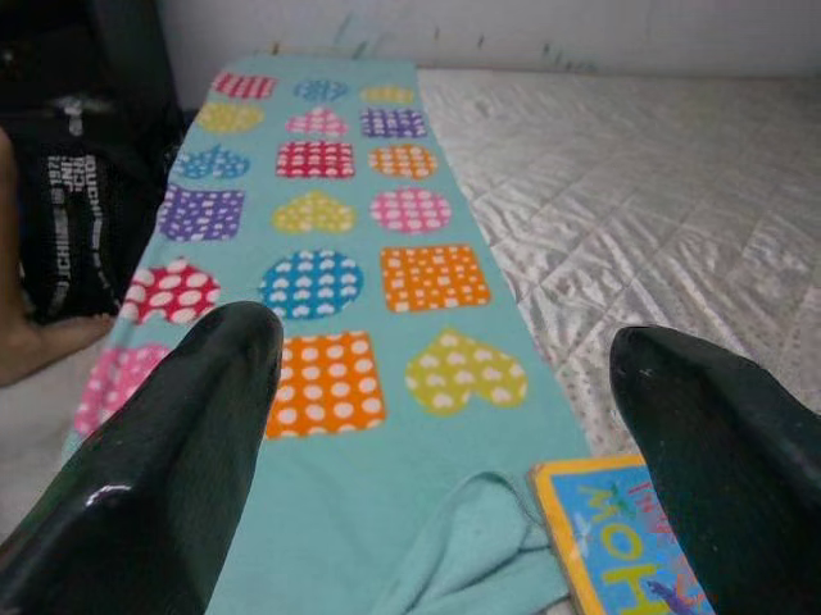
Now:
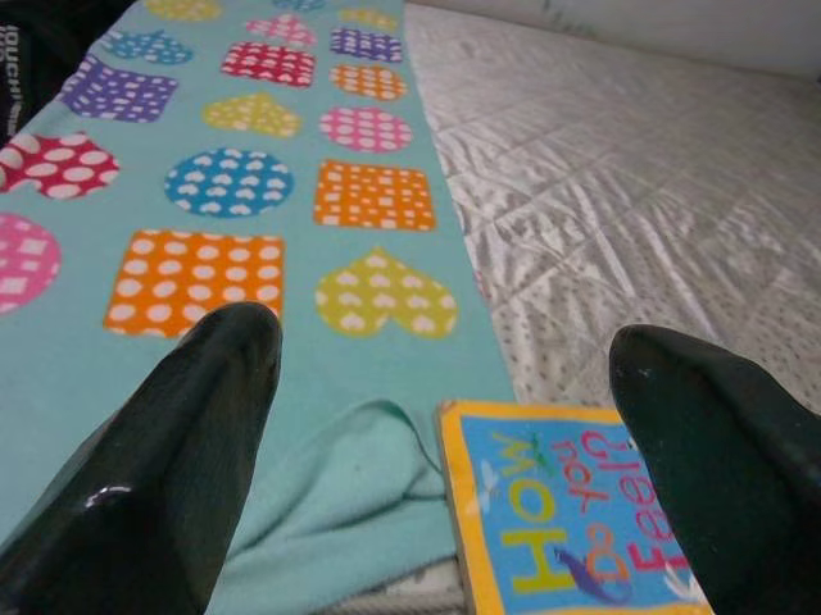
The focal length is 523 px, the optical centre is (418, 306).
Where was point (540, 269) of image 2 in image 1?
[589, 325]
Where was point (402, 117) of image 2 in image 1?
[438, 192]
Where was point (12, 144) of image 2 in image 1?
[135, 280]
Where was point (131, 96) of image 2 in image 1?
[210, 214]
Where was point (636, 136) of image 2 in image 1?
[652, 172]
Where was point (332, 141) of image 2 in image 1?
[385, 228]
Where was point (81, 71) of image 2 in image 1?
[167, 200]
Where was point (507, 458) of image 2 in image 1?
[594, 507]
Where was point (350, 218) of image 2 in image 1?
[418, 302]
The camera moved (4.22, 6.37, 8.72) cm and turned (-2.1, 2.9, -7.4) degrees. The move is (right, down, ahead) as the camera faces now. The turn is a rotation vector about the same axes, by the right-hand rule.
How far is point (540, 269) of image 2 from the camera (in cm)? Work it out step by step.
Same point in image 1: (589, 325)
Lens distortion: small
With the camera's turn undone = (589, 325) rotated by (2.1, -2.9, 7.4) degrees = (557, 326)
Parallax in y = 326 - 269 = 57 px
Pixels from centre = 326 - 306 = 20 px
Depth = (focal length * move down - pixels from centre * move ahead) / parallax = (523 * 6.37 - 20 * 8.72) / 57 = (3331.51 - 174.4) / 57 = 3157.11 / 57 = 55.4 cm
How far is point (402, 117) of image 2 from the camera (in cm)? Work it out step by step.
Same point in image 1: (438, 192)
Lens distortion: small
With the camera's turn undone = (438, 192) rotated by (2.1, -2.9, 7.4) degrees = (428, 174)
Parallax in y = 174 - 117 = 57 px
Pixels from centre = 174 - 306 = -132 px
Depth = (focal length * move down - pixels from centre * move ahead) / parallax = (523 * 6.37 - (-132) * 8.72) / 57 = (3331.51 - (-1151.04)) / 57 = 4482.55 / 57 = 78.6 cm
